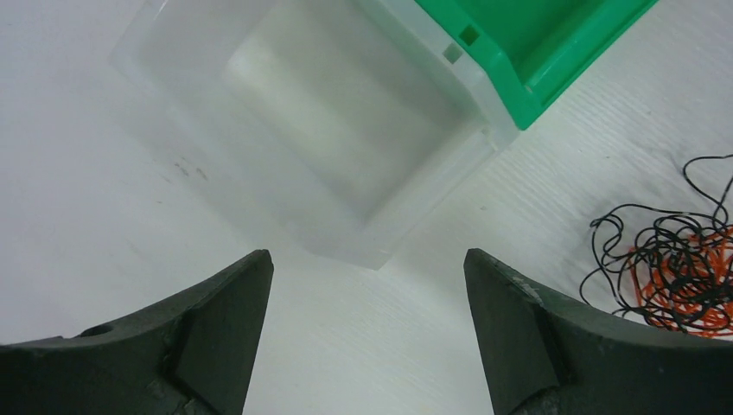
Q1. At what distance from the camera does pixel [417, 392] appear, in mm?
A1. Its depth is about 293 mm.

Q2. Looking at this photo, is pixel [190, 334] or pixel [184, 241] farther from where the picture was taken?
A2. The farther one is pixel [184, 241].

Q3. Estimate how far from the lens pixel [219, 219] is. I need it in mm.
A3. About 282 mm from the camera.

Q4. Tell me which of pixel [485, 314] and pixel [19, 333] sits nearer to the lens.
A4. Pixel [485, 314], I think.

Q5. what depth is pixel [372, 61] at
I need it in mm.
A5. I'd estimate 243 mm.

Q6. What's the length of the vector from pixel [485, 314] to pixel [219, 219], in mm?
A6. approx 223 mm

